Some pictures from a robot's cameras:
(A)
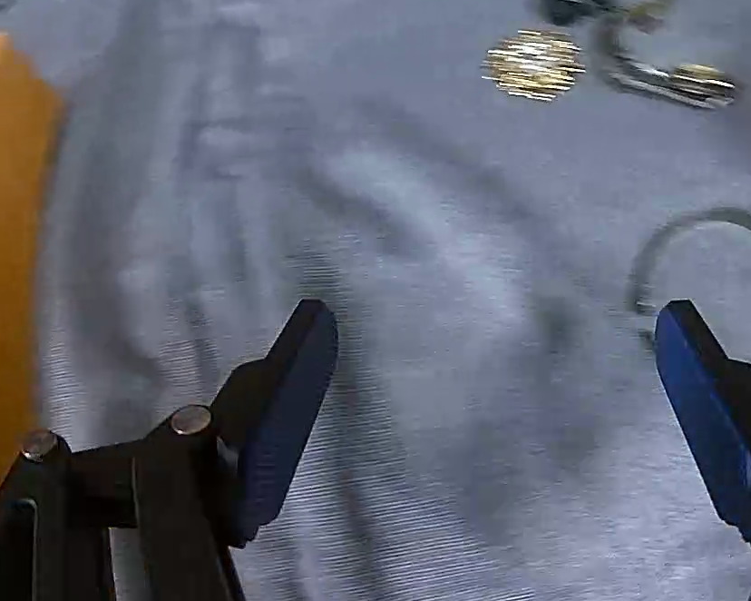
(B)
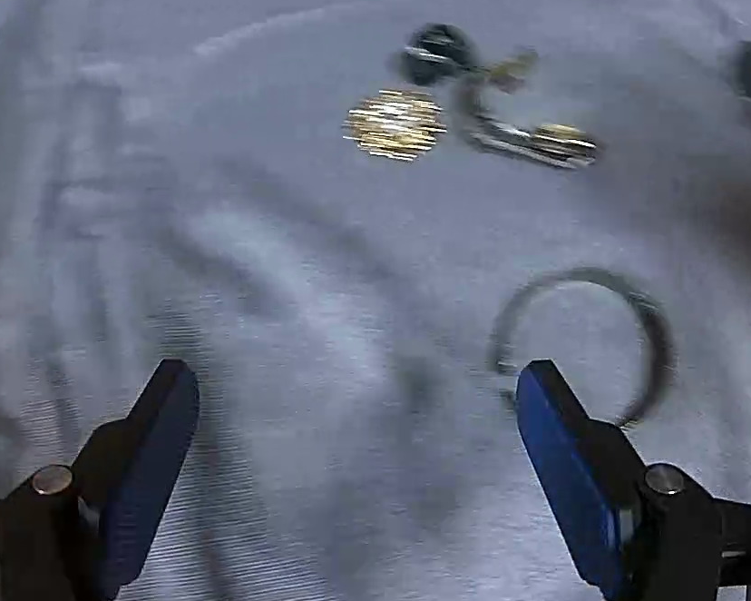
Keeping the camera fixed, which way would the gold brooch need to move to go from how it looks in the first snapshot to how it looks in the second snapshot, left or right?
left
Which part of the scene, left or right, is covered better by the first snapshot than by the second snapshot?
left
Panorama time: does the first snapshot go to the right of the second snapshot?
no
